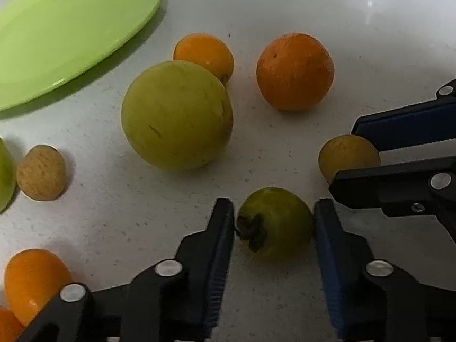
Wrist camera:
Give an estimate of the distance between the green tomato at pixel (275, 223) and the lime-green plate at pixel (52, 34).
Around 258 millimetres.
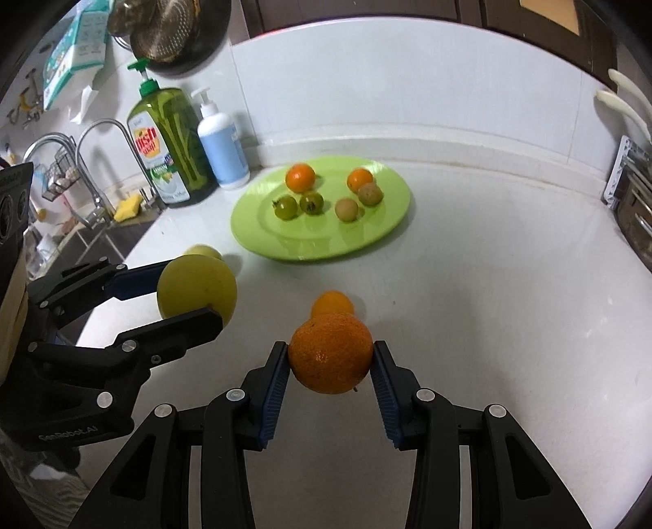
Give an estimate of the distance between the orange at pixel (331, 349) and the green plate at pixel (306, 237).
Around 183 millimetres.
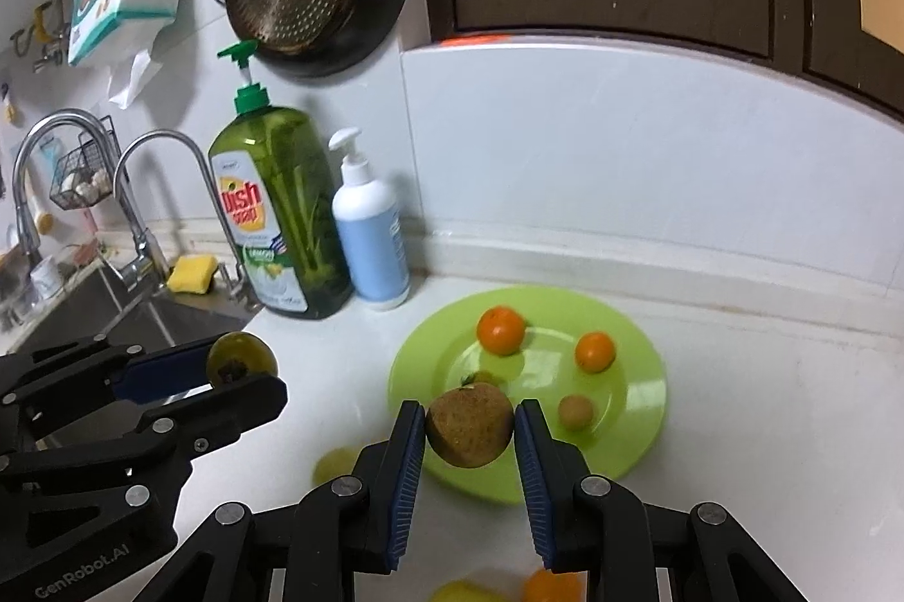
Give an estimate of the distance between the small brown fruit at pixel (469, 426) and the orange fruit at pixel (501, 327).
Around 215 millimetres.
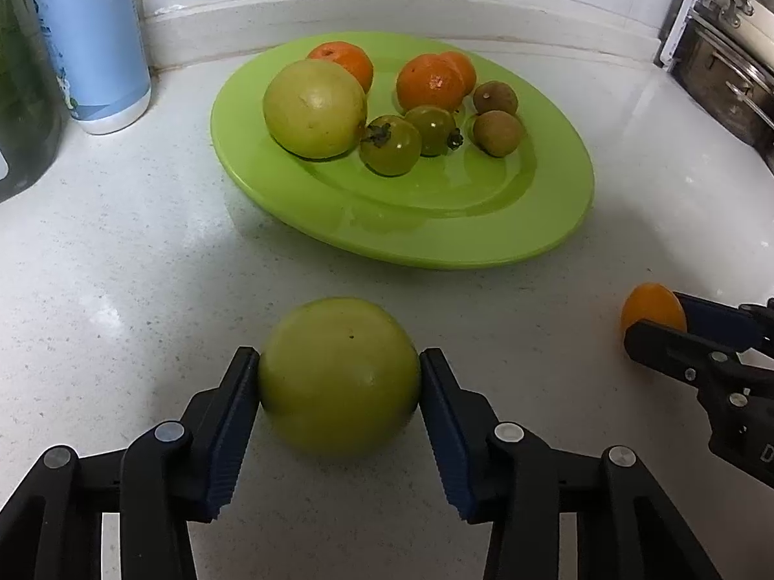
Give an estimate of the distance between the green plate at pixel (466, 209) and the green fruit at pixel (337, 372).
Around 121 millimetres.
